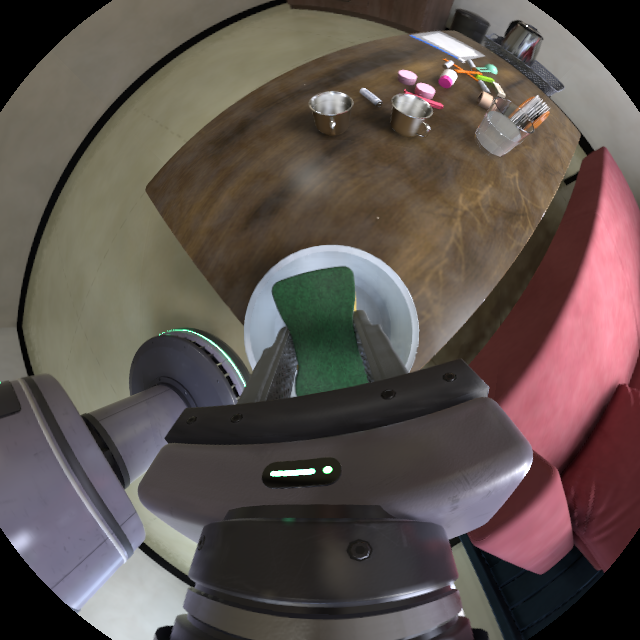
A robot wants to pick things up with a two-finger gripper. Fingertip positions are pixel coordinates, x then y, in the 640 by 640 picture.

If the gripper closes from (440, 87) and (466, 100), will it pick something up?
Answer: No

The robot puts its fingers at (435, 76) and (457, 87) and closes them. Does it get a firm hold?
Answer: Yes

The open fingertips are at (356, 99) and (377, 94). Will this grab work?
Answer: Yes

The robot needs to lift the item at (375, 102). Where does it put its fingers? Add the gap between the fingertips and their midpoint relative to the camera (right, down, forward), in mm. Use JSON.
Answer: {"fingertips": [[360, 107], [382, 95]], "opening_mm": 62, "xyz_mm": [89, -373, 257]}

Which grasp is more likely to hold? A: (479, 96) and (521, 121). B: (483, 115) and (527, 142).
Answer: B

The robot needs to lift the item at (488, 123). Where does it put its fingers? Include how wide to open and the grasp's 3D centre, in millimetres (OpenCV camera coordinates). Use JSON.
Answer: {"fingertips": [[483, 106], [526, 144]], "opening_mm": 90, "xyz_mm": [291, -306, 177]}

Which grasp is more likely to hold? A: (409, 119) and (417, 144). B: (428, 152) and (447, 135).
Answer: A

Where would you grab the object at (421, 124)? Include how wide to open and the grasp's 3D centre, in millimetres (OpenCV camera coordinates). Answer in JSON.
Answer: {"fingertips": [[381, 117], [432, 140]], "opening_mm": 82, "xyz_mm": [127, -279, 235]}

